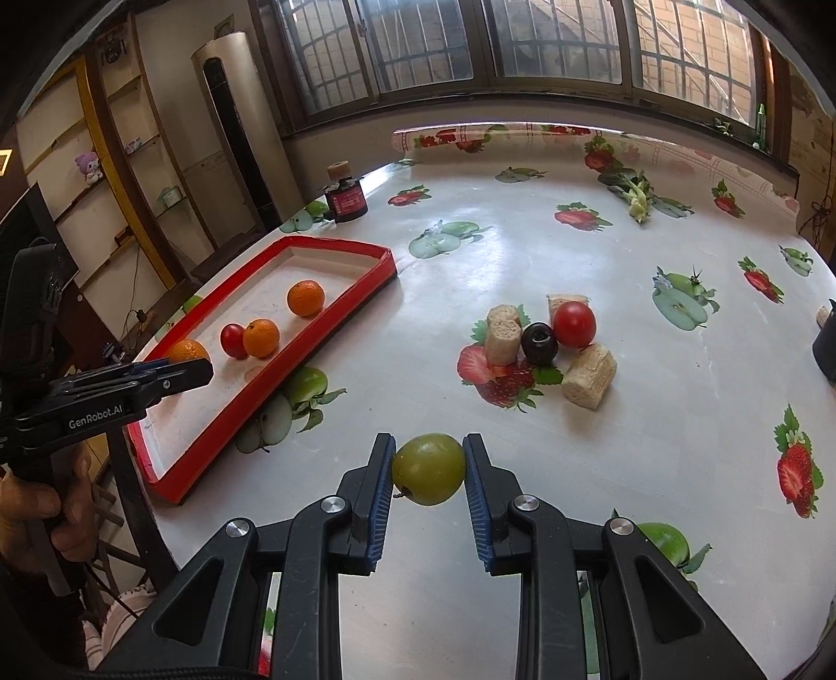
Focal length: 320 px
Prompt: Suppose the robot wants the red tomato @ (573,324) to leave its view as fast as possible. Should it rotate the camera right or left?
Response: left

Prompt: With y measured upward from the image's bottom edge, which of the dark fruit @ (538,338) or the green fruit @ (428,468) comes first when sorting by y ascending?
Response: the green fruit

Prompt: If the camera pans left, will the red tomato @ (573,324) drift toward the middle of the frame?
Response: no

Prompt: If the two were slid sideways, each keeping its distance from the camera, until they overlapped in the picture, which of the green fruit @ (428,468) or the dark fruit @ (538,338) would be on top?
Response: the green fruit

